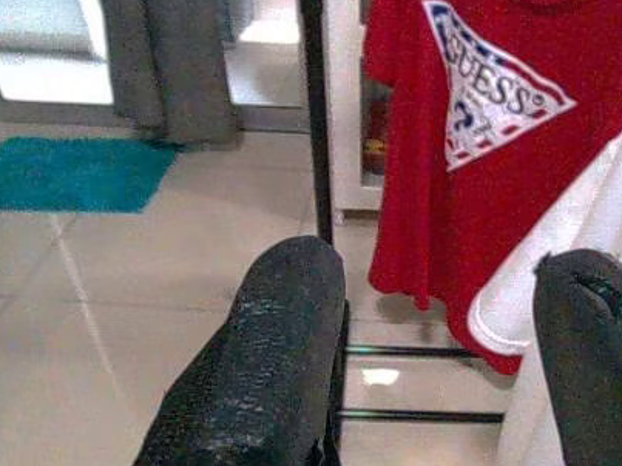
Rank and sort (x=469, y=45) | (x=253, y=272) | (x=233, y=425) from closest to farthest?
(x=233, y=425)
(x=253, y=272)
(x=469, y=45)

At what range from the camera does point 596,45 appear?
587 millimetres

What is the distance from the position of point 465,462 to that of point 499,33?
640 mm

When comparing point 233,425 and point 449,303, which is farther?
point 449,303

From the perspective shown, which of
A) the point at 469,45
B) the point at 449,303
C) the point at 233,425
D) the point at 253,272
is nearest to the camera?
the point at 233,425

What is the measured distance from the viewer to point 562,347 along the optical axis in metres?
0.08

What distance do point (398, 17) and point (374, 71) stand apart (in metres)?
0.09

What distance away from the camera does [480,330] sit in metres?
0.53

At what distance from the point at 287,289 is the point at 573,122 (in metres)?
0.64

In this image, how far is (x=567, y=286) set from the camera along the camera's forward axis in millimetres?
83

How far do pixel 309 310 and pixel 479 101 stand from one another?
688 millimetres

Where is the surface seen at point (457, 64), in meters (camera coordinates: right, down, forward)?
(0.172, -0.198, 0.720)

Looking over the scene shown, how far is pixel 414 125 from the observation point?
31.99 inches

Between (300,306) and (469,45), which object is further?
(469,45)

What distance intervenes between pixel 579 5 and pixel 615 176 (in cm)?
27.9

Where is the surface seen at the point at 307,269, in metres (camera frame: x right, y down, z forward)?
(0.000, 0.005, 0.086)

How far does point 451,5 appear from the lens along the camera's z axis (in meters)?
0.71

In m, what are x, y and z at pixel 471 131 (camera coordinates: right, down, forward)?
(0.194, -0.122, 0.740)

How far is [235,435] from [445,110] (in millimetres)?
761

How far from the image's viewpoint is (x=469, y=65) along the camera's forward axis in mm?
707

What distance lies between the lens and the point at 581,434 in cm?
7.6

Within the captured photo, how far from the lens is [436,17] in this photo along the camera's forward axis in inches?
28.76
